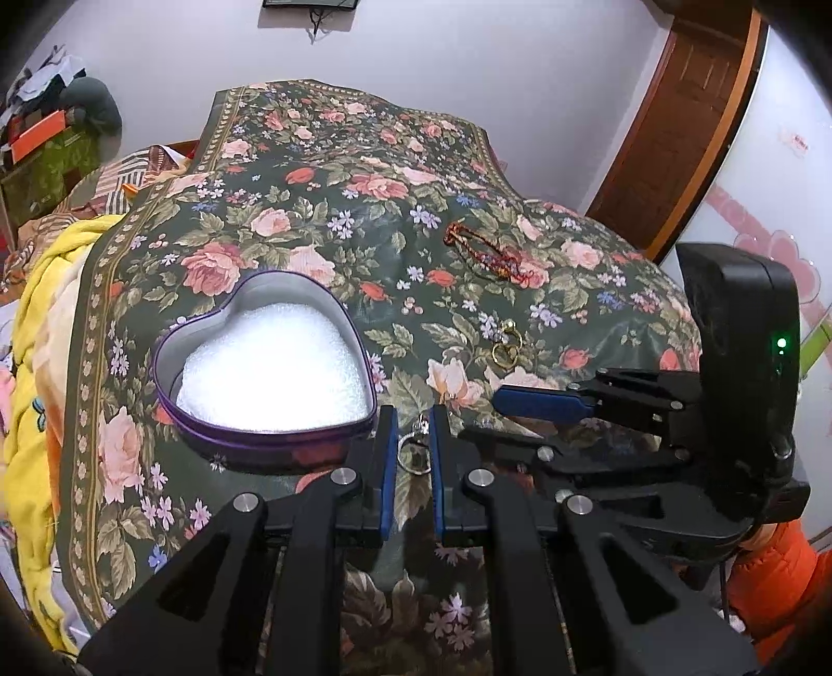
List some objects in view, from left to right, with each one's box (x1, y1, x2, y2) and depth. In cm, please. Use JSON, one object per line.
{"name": "heart-shaped tin box", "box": [152, 271, 377, 473], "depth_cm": 11.5}
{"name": "white foam sheet", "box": [176, 303, 370, 433], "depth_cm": 13.2}

